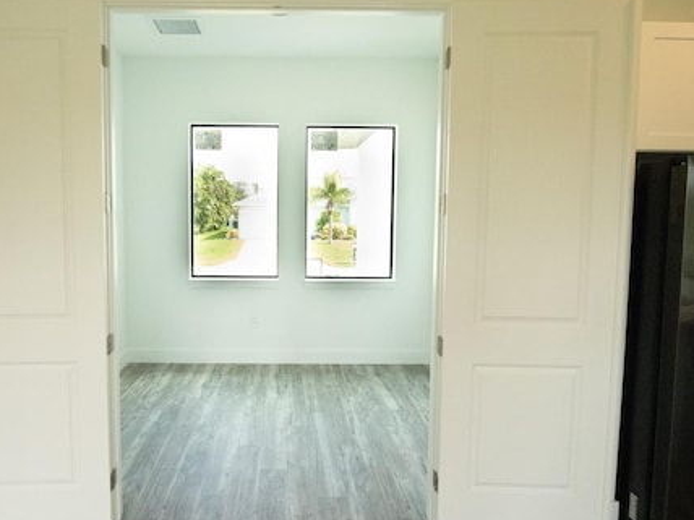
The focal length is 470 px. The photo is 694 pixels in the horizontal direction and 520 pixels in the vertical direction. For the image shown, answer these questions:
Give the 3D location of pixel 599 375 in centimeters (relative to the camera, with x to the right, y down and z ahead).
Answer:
(115, 53, 241)

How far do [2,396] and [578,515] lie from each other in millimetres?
2801

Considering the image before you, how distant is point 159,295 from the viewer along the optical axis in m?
4.69

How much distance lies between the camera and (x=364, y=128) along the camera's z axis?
4772mm

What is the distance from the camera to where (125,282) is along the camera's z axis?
4.60 meters

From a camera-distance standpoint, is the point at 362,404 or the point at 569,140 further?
the point at 362,404

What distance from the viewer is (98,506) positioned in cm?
216

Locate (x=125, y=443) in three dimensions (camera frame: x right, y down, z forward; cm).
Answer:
(-156, 129, 314)

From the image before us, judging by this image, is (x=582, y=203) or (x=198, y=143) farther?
(x=198, y=143)

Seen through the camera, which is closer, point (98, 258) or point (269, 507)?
point (98, 258)

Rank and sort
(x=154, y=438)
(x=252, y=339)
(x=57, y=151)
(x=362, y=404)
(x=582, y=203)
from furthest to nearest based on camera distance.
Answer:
(x=252, y=339) > (x=362, y=404) > (x=154, y=438) > (x=582, y=203) > (x=57, y=151)

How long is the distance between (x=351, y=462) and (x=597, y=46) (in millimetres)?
2657

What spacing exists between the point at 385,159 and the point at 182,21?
229cm

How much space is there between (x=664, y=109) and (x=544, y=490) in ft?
6.32

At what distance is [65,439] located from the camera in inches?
82.3

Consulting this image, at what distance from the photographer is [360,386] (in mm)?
4452

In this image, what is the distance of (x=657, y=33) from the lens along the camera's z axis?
2449 millimetres

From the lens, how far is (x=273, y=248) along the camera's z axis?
15.6ft

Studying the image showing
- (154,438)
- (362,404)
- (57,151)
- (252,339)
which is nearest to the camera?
(57,151)

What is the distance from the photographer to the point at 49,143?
6.40 feet

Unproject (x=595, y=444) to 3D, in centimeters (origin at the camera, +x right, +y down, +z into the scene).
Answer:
(115, 87, 244)

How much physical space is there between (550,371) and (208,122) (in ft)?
12.2

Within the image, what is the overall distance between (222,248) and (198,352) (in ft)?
3.71
